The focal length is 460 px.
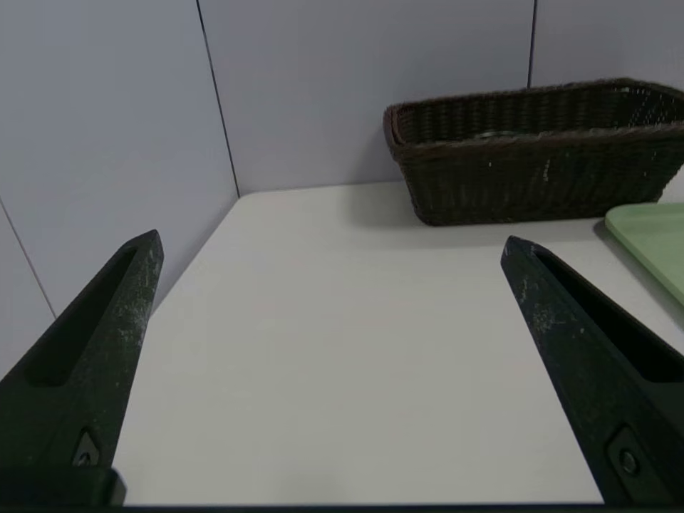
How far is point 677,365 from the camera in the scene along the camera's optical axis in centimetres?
8.3

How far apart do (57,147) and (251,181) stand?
0.373 m

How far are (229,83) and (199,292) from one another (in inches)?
12.60

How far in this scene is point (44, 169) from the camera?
30.1 cm

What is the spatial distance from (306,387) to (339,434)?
47mm

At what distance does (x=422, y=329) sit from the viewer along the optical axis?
14.04 inches

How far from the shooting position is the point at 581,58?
570 millimetres

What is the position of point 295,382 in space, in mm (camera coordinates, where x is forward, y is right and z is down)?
(318, -33, 88)

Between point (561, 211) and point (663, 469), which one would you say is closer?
point (663, 469)

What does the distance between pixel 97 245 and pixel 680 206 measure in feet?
1.759

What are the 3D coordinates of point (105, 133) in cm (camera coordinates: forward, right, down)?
(37.0, -20.1, -10.4)

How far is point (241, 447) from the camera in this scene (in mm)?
272

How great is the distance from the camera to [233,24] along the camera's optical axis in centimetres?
57.5

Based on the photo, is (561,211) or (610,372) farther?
(561,211)

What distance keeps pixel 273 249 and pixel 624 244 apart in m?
0.333

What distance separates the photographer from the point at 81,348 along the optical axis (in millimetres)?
77

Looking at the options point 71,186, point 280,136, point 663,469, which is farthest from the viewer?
point 280,136

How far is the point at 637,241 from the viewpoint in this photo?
433 millimetres

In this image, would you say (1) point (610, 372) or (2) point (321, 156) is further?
(2) point (321, 156)

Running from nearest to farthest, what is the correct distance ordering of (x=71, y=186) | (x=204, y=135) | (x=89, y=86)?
1. (x=71, y=186)
2. (x=89, y=86)
3. (x=204, y=135)

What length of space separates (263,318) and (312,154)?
0.330m

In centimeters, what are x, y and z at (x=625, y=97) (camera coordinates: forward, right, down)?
(56.4, 32.6, -18.4)

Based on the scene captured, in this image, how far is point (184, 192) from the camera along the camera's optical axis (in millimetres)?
514
